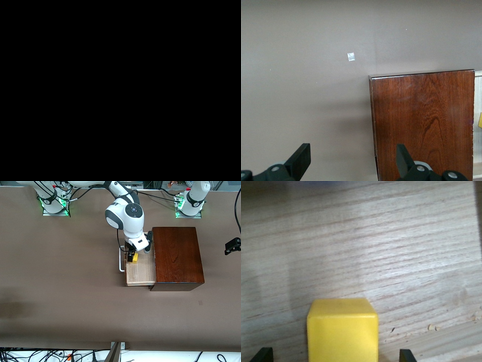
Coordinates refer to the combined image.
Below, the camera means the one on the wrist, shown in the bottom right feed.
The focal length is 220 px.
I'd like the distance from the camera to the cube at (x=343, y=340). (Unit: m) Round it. 0.14 m.
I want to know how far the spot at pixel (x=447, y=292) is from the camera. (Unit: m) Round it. 0.20 m.
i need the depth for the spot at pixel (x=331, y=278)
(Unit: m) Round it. 0.19 m.
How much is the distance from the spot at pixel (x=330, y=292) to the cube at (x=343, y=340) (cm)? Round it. 5 cm.
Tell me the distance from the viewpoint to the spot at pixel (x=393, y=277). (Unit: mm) 194 mm.
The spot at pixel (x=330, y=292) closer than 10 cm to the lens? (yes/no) No.
